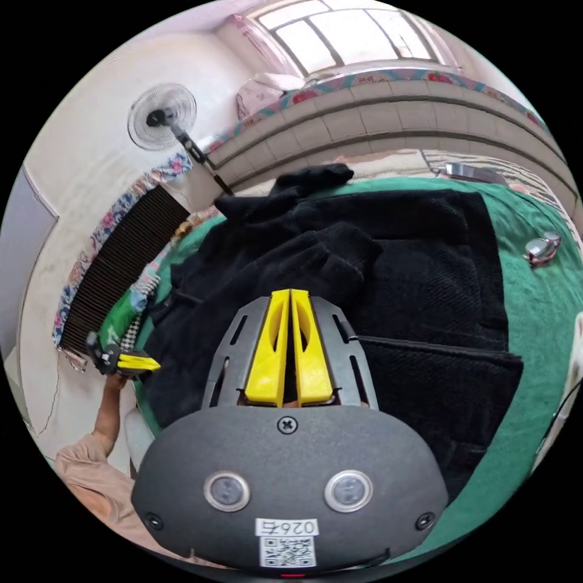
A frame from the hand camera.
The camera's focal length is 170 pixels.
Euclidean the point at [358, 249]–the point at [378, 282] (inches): 1.9
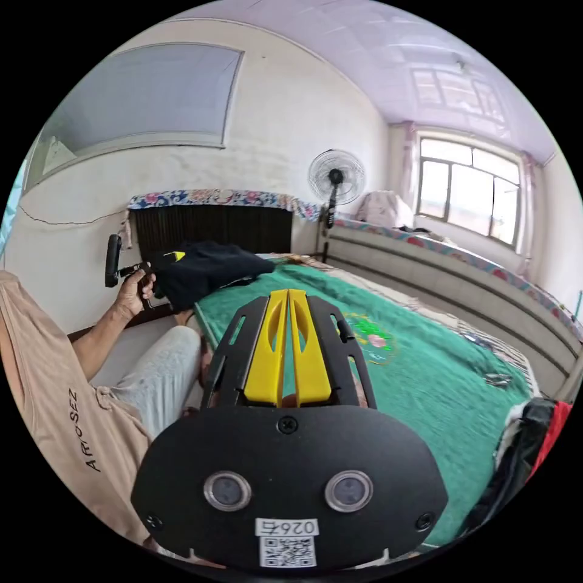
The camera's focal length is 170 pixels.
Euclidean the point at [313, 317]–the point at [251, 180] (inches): 59.8
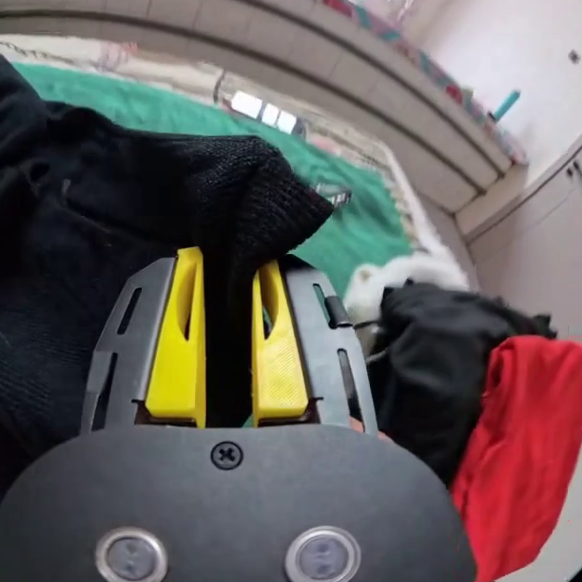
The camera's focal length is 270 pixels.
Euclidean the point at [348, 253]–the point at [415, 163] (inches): 54.6
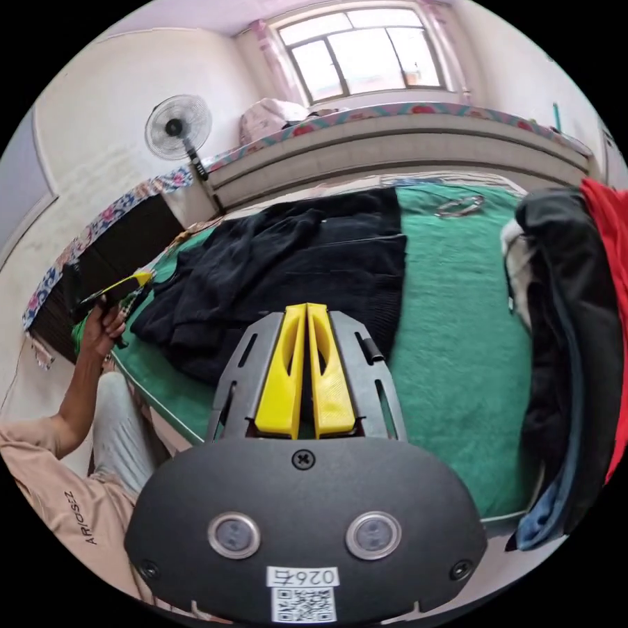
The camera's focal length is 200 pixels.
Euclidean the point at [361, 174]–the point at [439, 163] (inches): 20.6
